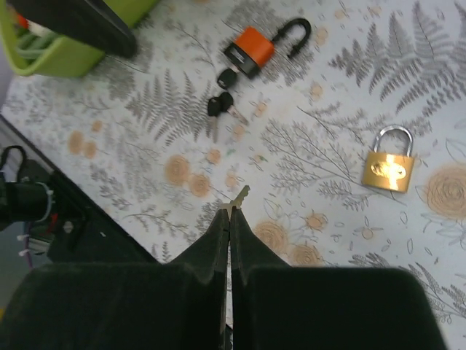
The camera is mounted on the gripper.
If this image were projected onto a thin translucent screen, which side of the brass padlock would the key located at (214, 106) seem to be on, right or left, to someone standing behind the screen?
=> right
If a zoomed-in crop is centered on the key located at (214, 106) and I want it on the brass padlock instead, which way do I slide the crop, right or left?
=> right
